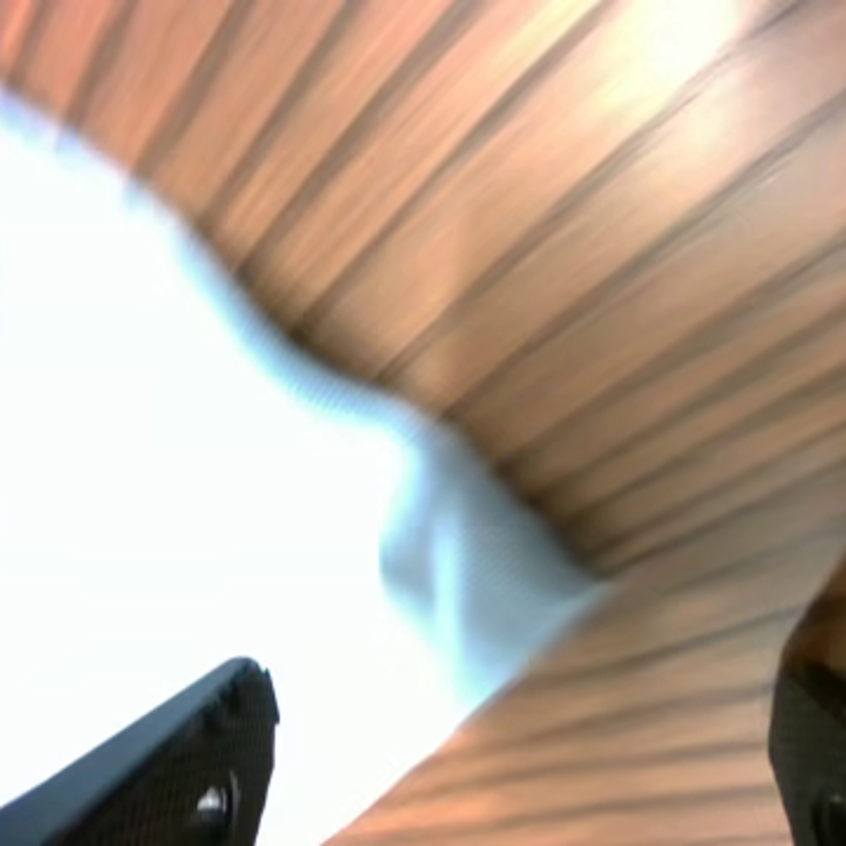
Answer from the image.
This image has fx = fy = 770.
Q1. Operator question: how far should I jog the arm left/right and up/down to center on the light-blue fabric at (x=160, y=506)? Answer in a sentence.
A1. Lining the jaws up with the light-blue fabric at (x=160, y=506) requires a translation of 0.061 m left and 0.004 m up.

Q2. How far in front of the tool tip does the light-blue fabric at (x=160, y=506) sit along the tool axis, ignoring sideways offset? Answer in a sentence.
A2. To be level with the light-blue fabric at (x=160, y=506), the gripper must still advance 0.039 m.

